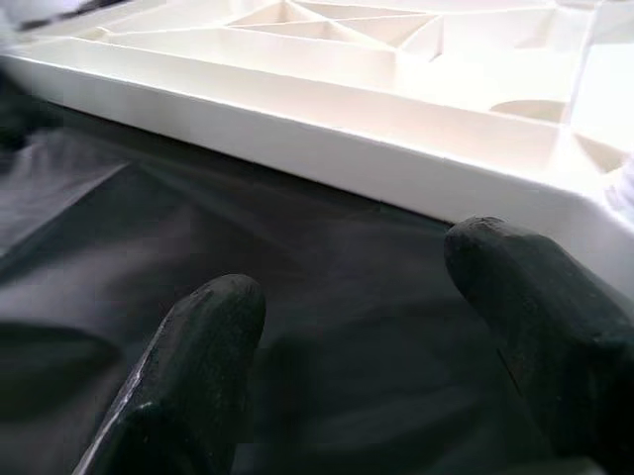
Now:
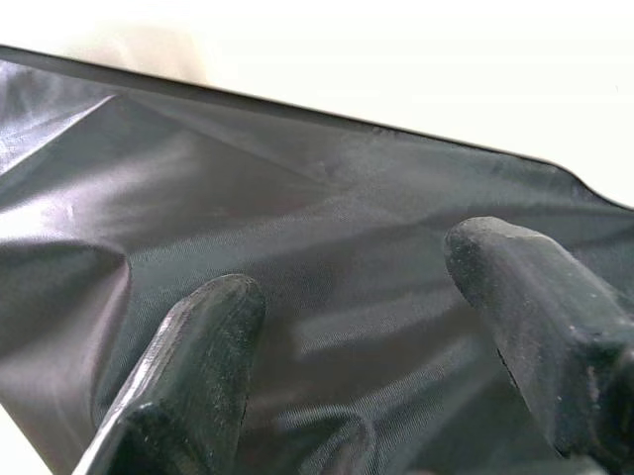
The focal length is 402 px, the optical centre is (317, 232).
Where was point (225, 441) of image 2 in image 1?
on the gripper
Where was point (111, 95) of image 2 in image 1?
[123, 163]
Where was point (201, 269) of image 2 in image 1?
hidden
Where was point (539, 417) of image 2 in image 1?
on the gripper
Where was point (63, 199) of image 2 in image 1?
[72, 278]
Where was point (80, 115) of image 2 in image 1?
[94, 183]
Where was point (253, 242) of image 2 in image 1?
hidden
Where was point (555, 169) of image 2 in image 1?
hidden
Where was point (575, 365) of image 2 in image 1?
on the gripper
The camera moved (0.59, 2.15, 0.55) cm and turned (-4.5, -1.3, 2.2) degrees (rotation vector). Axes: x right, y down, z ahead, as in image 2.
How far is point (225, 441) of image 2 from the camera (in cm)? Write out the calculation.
Match in image 1: it moves with the camera, so can't triangulate
Depth ≈ 7.1 cm
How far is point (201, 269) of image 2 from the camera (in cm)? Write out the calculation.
Match in image 1: hidden, so can't triangulate
Depth ≈ 12.7 cm
